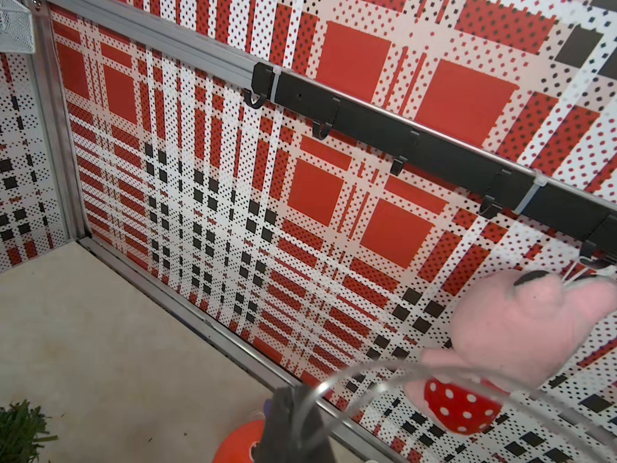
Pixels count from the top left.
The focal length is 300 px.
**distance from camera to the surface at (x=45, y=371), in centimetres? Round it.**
45 centimetres

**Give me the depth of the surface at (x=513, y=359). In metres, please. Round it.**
0.27 metres

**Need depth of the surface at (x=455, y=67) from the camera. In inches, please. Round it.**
11 inches

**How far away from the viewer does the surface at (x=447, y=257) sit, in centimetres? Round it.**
37 centimetres

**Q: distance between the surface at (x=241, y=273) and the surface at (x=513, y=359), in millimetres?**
417 millimetres

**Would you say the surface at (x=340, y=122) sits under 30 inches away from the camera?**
Yes

